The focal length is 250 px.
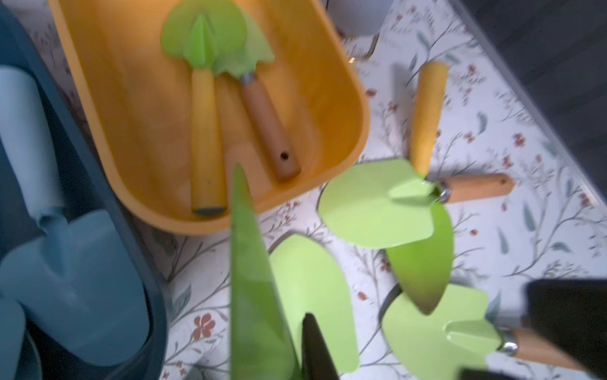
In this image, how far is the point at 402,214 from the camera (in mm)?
217

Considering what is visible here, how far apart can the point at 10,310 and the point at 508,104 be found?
47.0cm

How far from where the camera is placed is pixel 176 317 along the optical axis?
16.9 cm

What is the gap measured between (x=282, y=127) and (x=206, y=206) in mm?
81

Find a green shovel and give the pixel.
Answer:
(249, 290)

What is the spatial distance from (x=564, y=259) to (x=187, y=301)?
365 mm

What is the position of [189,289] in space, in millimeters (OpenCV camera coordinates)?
(-83, 67, 174)

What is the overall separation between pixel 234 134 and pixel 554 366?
0.347m

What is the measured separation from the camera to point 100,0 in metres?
0.186

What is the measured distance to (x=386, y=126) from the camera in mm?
253

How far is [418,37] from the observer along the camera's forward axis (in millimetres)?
294

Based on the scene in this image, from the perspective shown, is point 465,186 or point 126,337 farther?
point 465,186

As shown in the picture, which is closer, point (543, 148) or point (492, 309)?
point (492, 309)

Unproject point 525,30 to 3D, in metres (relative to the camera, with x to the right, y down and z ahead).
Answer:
(0.300, -0.203, 0.353)

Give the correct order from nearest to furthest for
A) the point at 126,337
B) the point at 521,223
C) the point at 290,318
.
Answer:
the point at 126,337 < the point at 290,318 < the point at 521,223

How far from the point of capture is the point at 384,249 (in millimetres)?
222

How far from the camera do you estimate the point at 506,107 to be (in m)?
0.304

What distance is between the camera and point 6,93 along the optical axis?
0.147m
